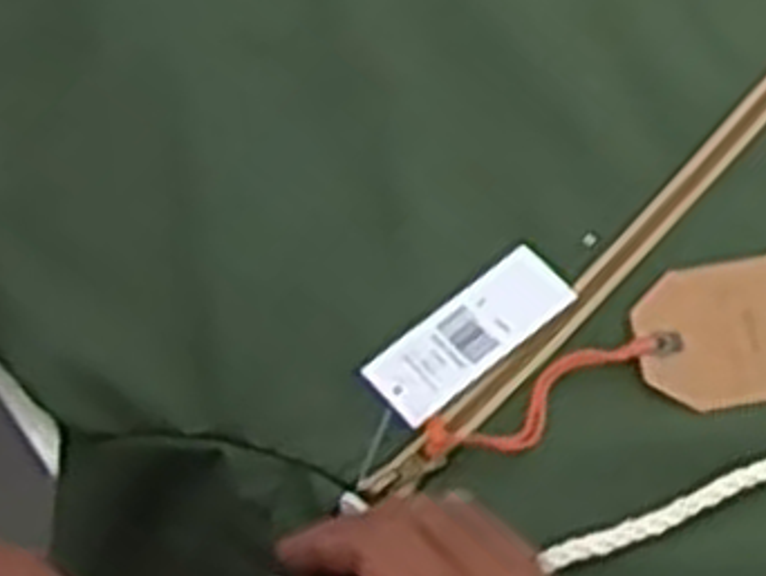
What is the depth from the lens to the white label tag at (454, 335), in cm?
60.3
